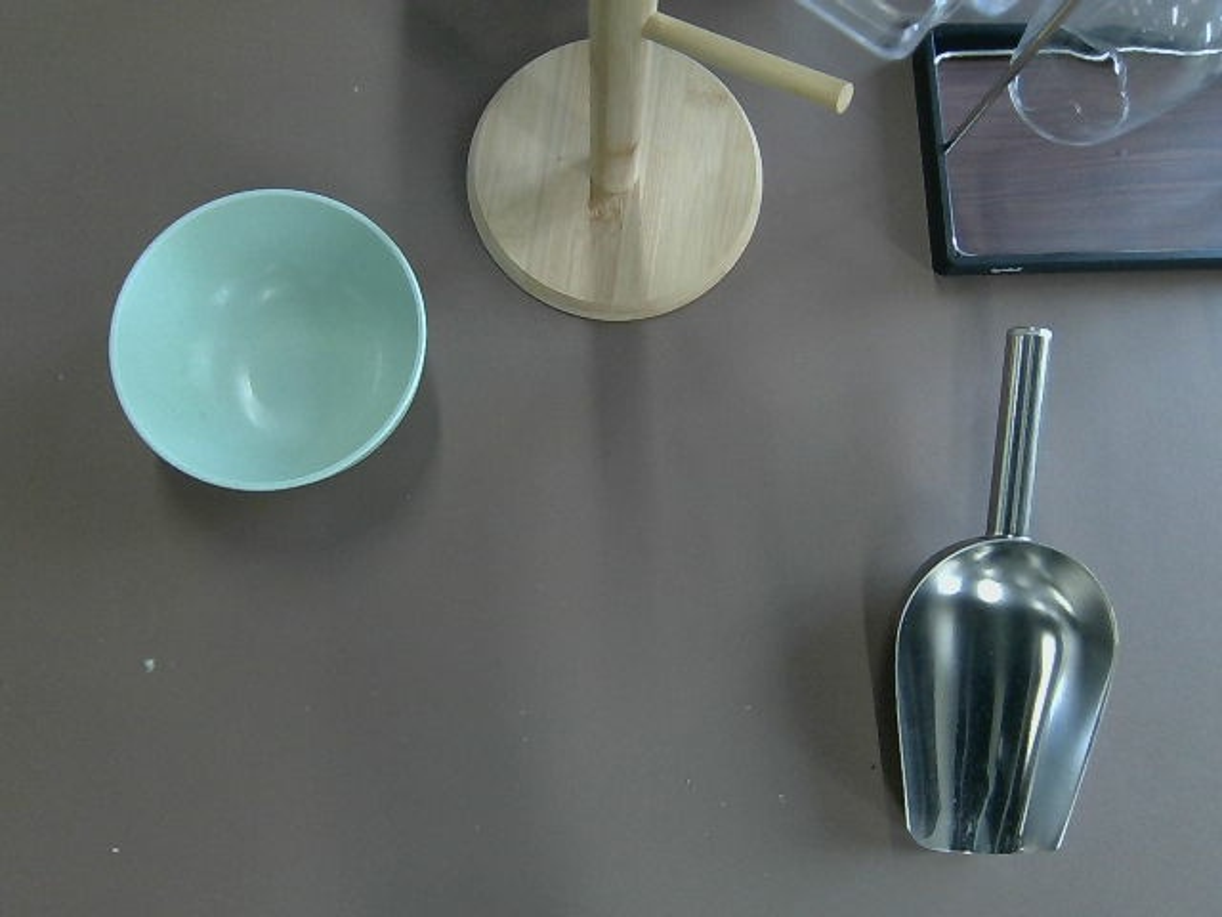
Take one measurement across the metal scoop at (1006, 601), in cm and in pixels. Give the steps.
Actual span ≈ 21.8 cm
Edges: (1006, 363), (1006, 853)
Apparent span = 853 − 363 = 490 px
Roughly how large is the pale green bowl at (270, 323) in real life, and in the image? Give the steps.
Actual span ≈ 13.4 cm
Edges: (109, 340), (424, 340)
Apparent span = 424 − 109 = 315 px
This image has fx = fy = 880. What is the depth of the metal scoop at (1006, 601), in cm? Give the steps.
Distance from the camera = focal length × actual span ÷ apparent span = 880 × 21.8 ÷ 490 = 39.2 cm
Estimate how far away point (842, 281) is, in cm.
45.3
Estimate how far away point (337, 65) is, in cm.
46.3
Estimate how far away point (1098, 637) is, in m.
0.388
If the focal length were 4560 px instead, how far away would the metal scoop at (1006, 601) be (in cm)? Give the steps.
Distance from the camera = focal length × actual span ÷ apparent span = 4560 × 21.8 ÷ 490 = 202.9 cm
